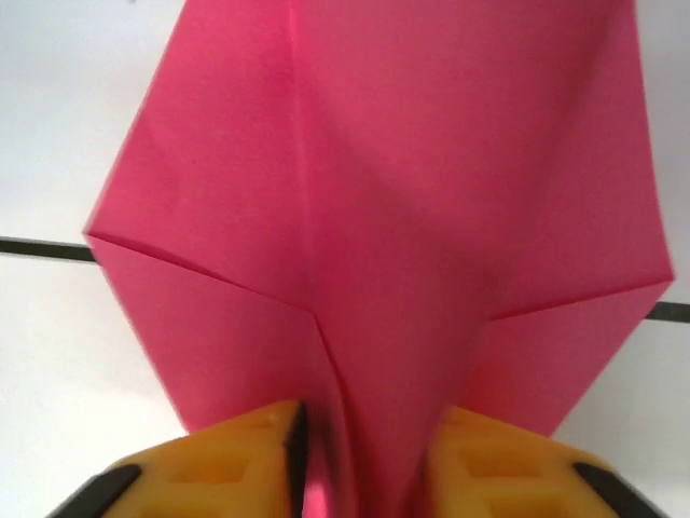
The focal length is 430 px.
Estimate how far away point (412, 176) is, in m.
0.072
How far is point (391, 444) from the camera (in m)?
0.074
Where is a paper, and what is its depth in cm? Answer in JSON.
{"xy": [377, 216], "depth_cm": 7.5}
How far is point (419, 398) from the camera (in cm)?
7.2
